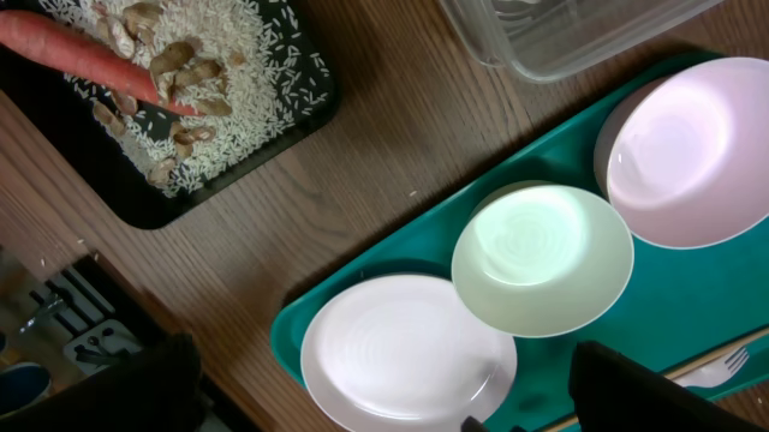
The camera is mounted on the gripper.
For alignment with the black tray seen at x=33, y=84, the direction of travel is left.
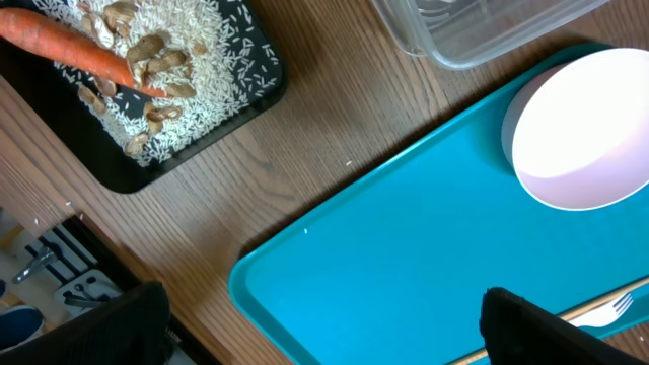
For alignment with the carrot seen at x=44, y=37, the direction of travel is left.
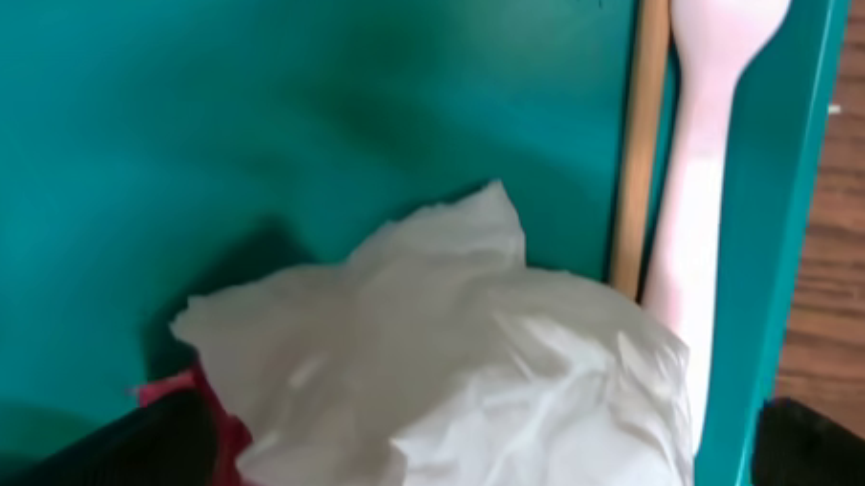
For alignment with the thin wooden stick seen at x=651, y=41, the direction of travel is right.
